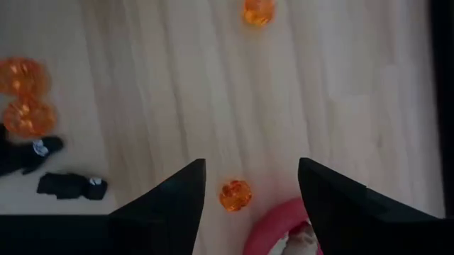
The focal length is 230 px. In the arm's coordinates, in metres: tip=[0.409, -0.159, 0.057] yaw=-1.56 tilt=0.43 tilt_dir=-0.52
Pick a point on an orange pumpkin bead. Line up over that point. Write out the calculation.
Orange pumpkin bead: pixel (23, 73)
Spot straight below the gripper: (226, 154)
Offset right in the picture ≈ -0.122 m
Offset up in the picture ≈ 0.050 m
Picture right, in the arm's axes = (cos(yaw), sin(yaw)) = (cos(-1.56), sin(-1.56)) = (0.011, -1.000)
Picture up, in the arm's axes = (-sin(yaw), cos(yaw)) = (1.000, 0.011)
Move = offset right × picture right + offset up × picture up = -0.122 × (0.011, -1.000) + 0.050 × (1.000, 0.011) = (0.049, 0.123) m
Goal = tip + move = (0.409, -0.159) + (0.049, 0.123) = (0.458, -0.036) m
Distance to move = √(0.049² + 0.123²) = 0.132 m
Lined up already (within 0.02 m)? 0.132 ≥ 0.02, so no
